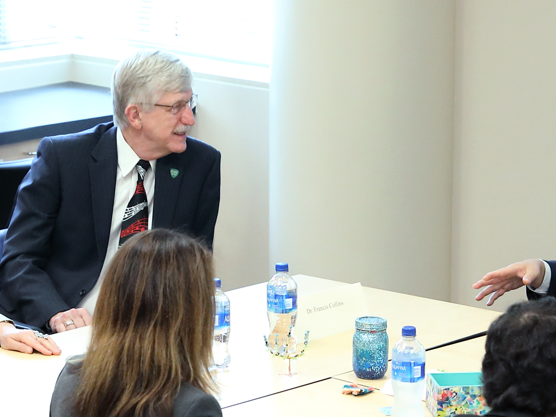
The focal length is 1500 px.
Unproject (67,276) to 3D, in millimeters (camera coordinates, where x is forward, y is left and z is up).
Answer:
(4750, 663, -214)

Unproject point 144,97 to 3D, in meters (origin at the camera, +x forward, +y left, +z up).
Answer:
(4.64, 0.41, 0.34)

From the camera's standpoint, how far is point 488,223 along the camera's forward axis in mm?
5705

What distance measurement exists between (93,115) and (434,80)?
1570mm

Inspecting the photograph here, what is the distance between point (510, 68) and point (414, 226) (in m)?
0.70

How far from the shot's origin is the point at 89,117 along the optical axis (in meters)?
6.41

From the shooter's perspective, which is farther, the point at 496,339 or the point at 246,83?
the point at 246,83

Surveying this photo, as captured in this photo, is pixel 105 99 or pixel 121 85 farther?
pixel 105 99

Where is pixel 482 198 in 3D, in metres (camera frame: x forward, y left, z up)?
(5.71, -0.78, 0.04)

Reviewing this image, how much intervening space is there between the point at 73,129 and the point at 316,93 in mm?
1231

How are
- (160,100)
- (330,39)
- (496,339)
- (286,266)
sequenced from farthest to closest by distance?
(330,39), (160,100), (286,266), (496,339)

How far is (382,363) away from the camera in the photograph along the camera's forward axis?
3.67 metres

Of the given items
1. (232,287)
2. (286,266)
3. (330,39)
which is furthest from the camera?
(232,287)

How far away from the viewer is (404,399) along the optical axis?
334 centimetres

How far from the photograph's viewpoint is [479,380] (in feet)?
10.8

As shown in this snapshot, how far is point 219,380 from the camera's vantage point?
3.68m

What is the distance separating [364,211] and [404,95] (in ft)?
1.49

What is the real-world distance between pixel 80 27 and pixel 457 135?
227cm

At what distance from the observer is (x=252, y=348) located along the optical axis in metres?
3.96

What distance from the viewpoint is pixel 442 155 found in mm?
5755

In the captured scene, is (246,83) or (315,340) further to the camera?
(246,83)

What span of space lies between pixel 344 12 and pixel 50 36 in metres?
2.21

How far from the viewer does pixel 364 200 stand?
18.5ft
